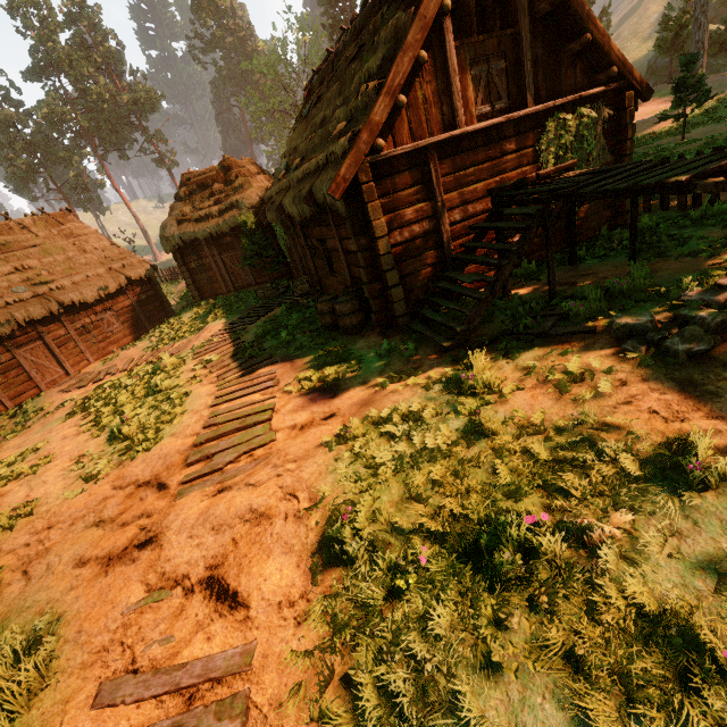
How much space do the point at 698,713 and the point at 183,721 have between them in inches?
133

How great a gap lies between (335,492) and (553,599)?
7.54 feet

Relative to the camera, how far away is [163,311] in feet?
77.0

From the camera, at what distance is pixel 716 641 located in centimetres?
228

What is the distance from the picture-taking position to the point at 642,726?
2.04 meters

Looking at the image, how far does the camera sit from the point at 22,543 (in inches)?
220

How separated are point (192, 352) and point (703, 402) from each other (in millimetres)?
12441

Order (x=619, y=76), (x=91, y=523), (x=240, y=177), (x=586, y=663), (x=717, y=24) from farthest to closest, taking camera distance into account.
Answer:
1. (x=717, y=24)
2. (x=240, y=177)
3. (x=619, y=76)
4. (x=91, y=523)
5. (x=586, y=663)

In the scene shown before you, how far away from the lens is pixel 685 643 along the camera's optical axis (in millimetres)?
2318

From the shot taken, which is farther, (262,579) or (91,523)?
(91,523)

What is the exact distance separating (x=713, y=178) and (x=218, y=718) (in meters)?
7.69

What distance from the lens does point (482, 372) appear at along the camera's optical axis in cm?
538

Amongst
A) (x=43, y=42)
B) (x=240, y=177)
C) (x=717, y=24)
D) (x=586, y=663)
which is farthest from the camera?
(x=43, y=42)

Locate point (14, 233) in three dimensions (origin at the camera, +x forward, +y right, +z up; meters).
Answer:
(19.33, -18.57, 6.92)

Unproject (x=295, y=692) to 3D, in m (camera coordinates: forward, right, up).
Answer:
(2.71, -0.50, -2.45)

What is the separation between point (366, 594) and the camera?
311 cm

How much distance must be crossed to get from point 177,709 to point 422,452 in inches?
122

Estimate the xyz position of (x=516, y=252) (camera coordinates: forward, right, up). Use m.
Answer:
(6.79, 2.86, 2.07)

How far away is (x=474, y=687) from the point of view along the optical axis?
2.45m

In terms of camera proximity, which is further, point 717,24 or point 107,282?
point 717,24

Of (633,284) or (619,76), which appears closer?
(633,284)

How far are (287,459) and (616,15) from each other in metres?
109

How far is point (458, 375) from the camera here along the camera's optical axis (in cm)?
544
